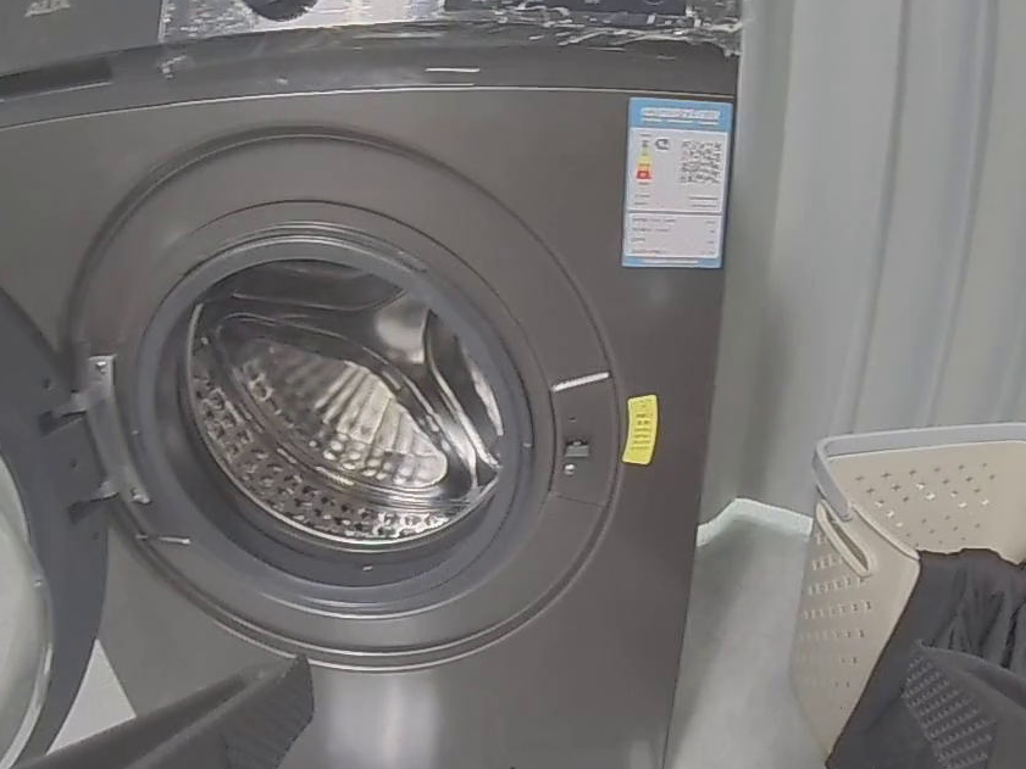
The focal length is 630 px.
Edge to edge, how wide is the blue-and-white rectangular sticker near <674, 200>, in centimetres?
Maybe 6.7 cm.
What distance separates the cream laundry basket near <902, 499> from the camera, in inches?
30.6 in, roughly.
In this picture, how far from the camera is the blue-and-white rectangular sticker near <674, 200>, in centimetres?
40.9 cm.
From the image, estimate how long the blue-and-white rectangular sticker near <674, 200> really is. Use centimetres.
Best guess, 11.0 cm.
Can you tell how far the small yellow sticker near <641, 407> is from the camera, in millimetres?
I'd estimate 454 mm.
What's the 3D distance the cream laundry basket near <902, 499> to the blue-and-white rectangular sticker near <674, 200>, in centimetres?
59.2 cm or so.
